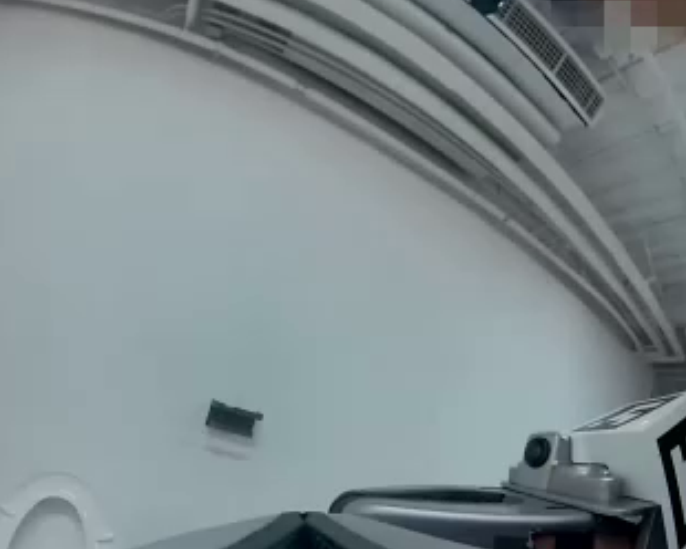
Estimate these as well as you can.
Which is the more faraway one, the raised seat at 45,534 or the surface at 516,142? The surface at 516,142
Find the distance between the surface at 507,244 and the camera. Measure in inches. 83.3 inches
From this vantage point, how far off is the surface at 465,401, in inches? 63.0 inches
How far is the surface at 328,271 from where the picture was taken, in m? 1.404 meters
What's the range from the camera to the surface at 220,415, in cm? 99.9 centimeters
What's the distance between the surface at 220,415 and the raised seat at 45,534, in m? 0.637 meters
